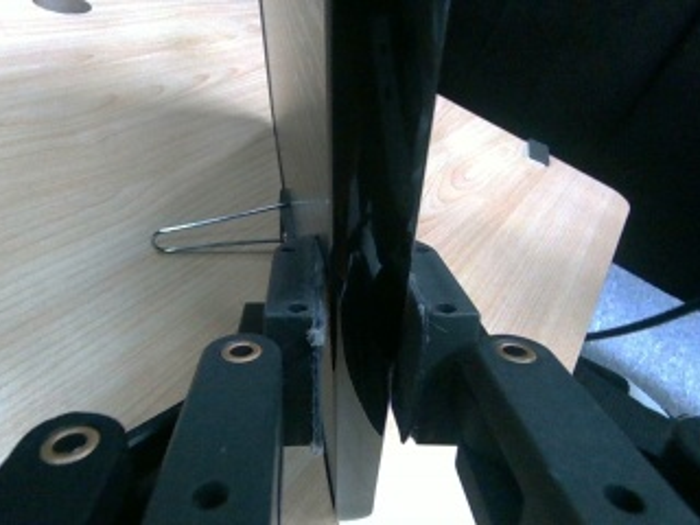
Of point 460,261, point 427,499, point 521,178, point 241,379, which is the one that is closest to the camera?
point 241,379

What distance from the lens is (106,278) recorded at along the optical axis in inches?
8.50

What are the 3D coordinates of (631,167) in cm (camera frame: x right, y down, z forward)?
(63.8, -21.8, 114.2)

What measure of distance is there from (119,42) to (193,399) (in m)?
0.431

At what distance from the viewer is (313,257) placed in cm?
10.1

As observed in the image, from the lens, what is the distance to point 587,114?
113.7 cm

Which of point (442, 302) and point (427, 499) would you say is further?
point (427, 499)

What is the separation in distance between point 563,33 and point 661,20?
0.176m

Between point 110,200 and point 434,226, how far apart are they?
0.690 feet

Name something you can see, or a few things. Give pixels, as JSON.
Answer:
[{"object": "sign board", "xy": [302, 112]}]

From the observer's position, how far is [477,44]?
1.194 metres

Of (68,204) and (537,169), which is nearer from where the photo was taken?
(68,204)

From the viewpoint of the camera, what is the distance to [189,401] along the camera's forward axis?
6.0 cm

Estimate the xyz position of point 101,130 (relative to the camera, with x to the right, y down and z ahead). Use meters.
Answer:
(-0.163, -0.087, 0.297)

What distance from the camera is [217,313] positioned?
223 mm

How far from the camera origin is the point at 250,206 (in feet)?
0.948

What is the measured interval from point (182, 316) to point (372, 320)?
6.16 inches

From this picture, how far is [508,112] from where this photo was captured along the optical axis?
1223 mm
